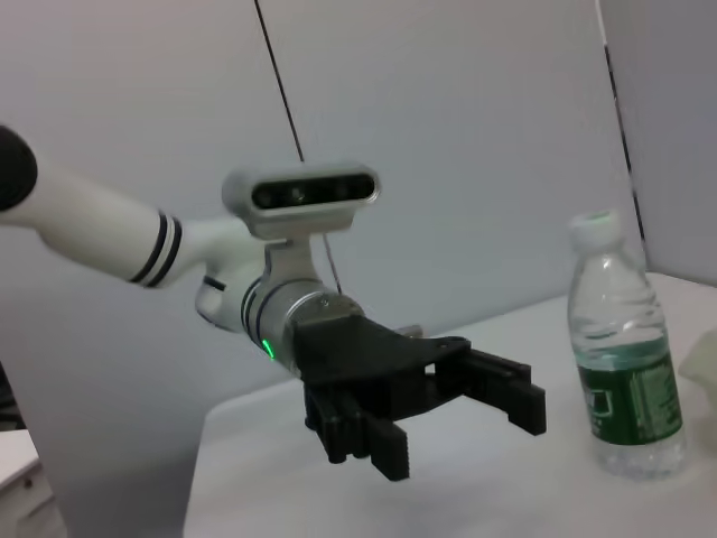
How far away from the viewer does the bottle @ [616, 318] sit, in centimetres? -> 42.8 centimetres.
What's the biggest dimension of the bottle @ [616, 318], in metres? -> 0.179 metres.
